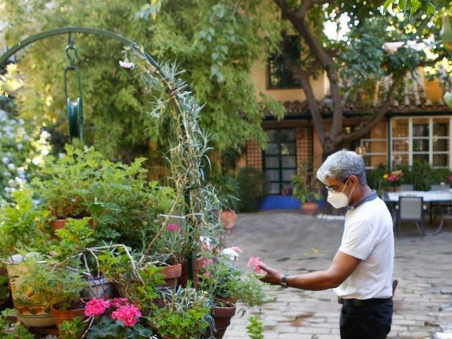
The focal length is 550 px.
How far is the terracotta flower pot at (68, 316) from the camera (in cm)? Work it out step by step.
Edges: (50, 314), (84, 308)
Actual size ~ 14.2 cm
Size in the image = sqrt((84 - 50)**2 + (314 - 308)**2) = 35 px
Depth = focal length * actual size / size in the image = 550 * 14.2 / 35 = 223.1 cm
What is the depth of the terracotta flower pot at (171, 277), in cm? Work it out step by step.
Edges: (173, 264), (172, 288)
Actual size ~ 11.0 cm
Size in the image = sqrt((173 - 172)**2 + (288 - 264)**2) = 24 px
Depth = focal length * actual size / size in the image = 550 * 11.0 / 24 = 252.1 cm
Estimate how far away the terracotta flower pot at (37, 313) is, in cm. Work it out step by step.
Edges: (13, 303), (55, 325)
Actual size ~ 20.0 cm
Size in the image = sqrt((55 - 13)**2 + (325 - 303)**2) = 47 px
Depth = focal length * actual size / size in the image = 550 * 20.0 / 47 = 234.0 cm
